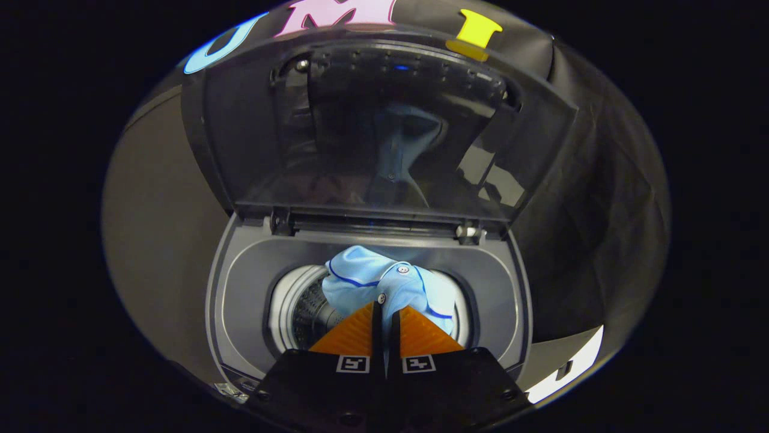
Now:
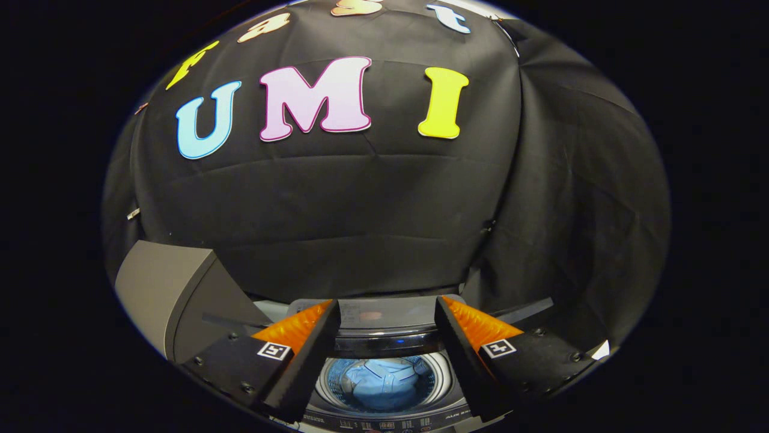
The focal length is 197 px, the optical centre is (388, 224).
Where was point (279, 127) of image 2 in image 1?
[296, 28]
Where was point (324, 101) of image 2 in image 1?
[350, 11]
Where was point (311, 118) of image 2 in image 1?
[334, 20]
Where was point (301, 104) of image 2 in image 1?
[327, 13]
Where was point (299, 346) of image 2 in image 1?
on the gripper
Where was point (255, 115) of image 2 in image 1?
out of view
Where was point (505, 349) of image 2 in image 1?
on the gripper
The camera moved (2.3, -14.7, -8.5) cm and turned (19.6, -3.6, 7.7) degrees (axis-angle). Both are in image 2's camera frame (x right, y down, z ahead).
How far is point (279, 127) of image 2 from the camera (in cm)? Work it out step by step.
Match in image 1: (296, 28)
Lens distortion: too large to triangulate
Depth by eye ~ 46.8 cm
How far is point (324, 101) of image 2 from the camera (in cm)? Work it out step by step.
Match in image 1: (350, 11)
Lens distortion: too large to triangulate
Depth by eye ~ 45.3 cm
